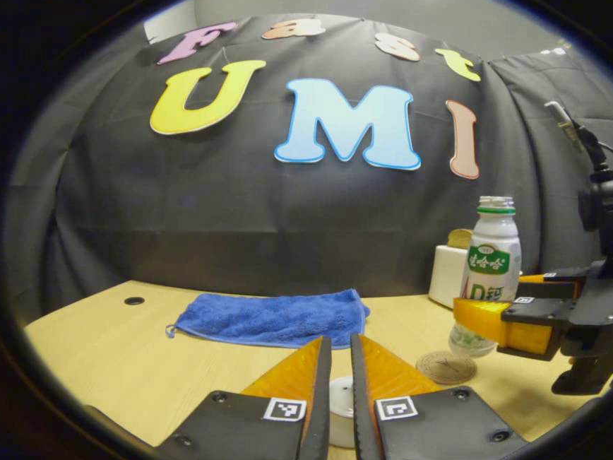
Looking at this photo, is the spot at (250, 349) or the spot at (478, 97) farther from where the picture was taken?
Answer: The spot at (478, 97).
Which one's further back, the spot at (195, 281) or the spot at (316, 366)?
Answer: The spot at (195, 281).
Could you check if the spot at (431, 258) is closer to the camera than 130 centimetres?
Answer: Yes.
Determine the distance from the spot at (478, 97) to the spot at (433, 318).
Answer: 98.3 centimetres.
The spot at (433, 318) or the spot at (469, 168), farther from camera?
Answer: The spot at (469, 168).
